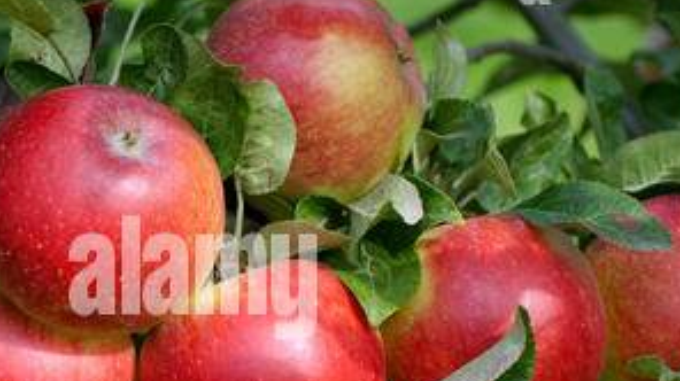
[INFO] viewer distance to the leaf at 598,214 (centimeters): 65.6
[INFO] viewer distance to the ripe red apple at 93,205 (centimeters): 60.1
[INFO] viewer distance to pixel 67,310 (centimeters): 61.3
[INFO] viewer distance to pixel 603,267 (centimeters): 70.3
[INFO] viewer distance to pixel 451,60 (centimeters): 70.0
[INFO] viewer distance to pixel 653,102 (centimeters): 80.0
